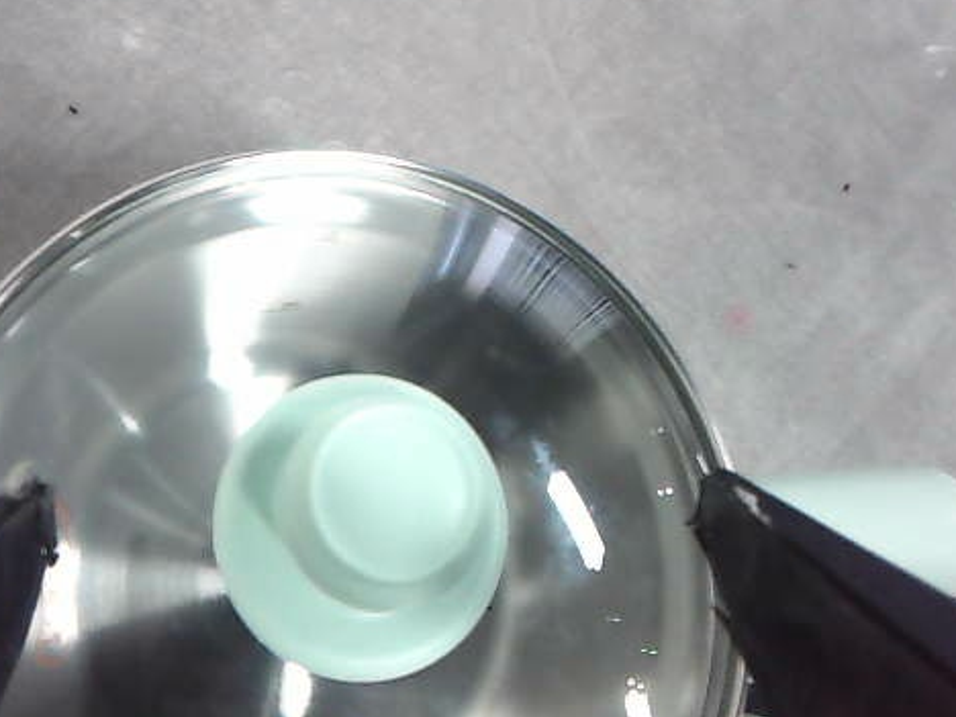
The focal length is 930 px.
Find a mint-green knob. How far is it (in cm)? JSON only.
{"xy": [364, 517], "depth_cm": 13.3}
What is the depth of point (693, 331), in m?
0.367
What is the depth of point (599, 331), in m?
0.196
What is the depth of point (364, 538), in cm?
13.2
